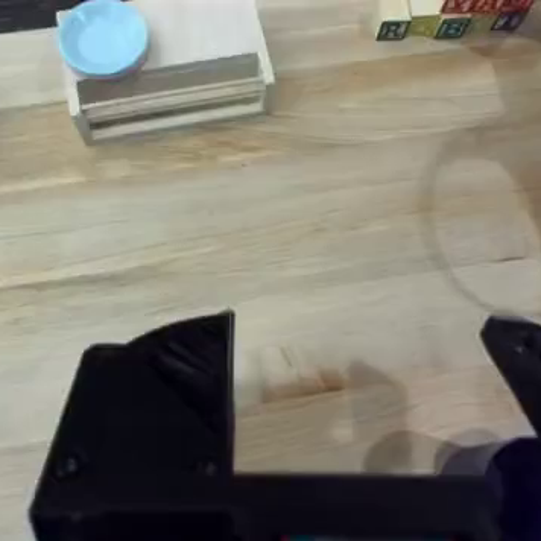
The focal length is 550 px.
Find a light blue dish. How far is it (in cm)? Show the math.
Location: (105, 37)
Opposite edges: (58, 39), (148, 39)
Apparent size = 148 - 58 = 90 px
Real size ≈ 8.0 cm
Distance from the camera = focal length * real size / apparent size = 550 * 8.0 / 90 = 48.9 cm
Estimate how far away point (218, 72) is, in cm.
51.2
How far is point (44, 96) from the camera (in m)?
0.55
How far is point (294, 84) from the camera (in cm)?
55.8
